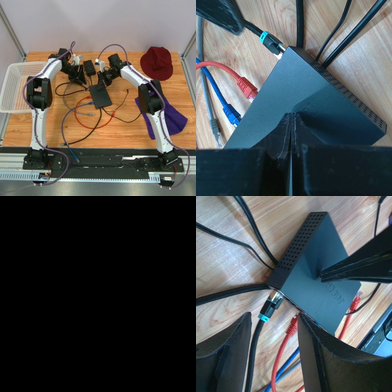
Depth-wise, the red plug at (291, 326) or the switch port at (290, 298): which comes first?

switch port

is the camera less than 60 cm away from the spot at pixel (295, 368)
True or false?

true

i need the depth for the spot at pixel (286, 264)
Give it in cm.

18.6

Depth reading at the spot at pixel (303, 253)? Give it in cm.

18.4

